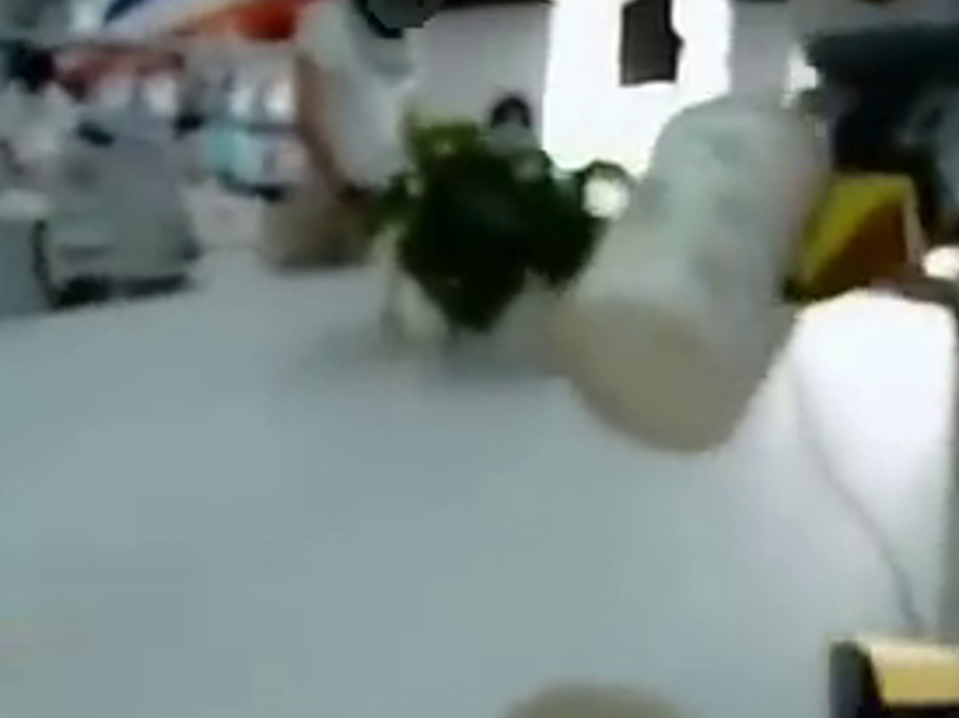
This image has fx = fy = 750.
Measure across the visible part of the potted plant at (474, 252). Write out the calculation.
Actual size ≈ 25.0 cm
Edges: (441, 324), (524, 147)
Apparent size = sqrt((524 - 441)^2 + (324 - 147)^2) = 195 px
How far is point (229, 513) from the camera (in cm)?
55.7
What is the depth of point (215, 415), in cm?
75.5
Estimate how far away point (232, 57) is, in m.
5.39
